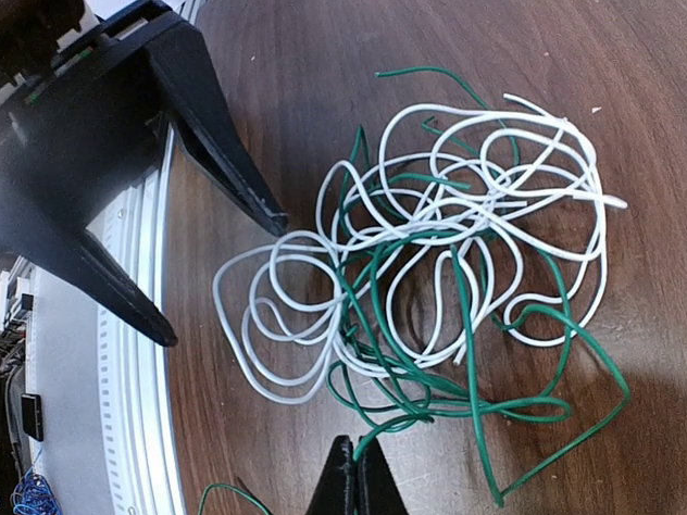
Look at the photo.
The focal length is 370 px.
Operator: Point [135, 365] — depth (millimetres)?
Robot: 253 millimetres.
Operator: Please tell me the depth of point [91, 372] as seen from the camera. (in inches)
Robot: 11.9 inches.
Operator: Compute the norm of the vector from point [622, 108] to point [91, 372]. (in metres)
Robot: 0.454 metres.
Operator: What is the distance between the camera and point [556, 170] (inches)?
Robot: 5.0 inches.
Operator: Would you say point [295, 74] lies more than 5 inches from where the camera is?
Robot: Yes.
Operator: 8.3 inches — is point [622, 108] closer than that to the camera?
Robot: Yes.
